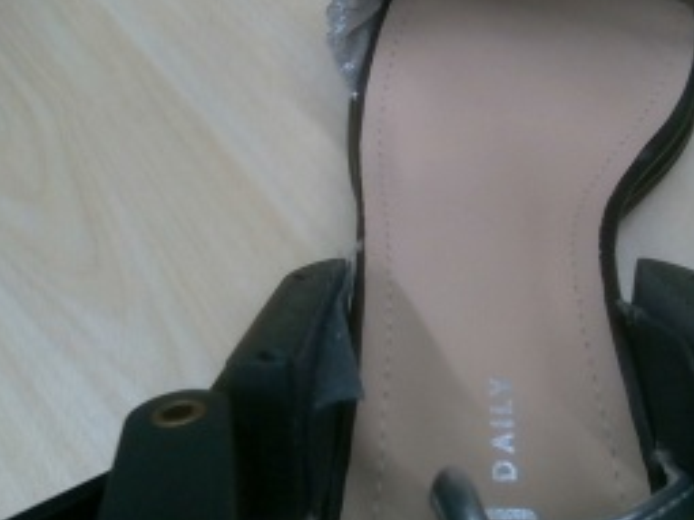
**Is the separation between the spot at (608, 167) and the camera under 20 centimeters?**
yes

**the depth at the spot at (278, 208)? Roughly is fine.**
16 centimeters

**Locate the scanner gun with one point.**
not found

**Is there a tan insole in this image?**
yes

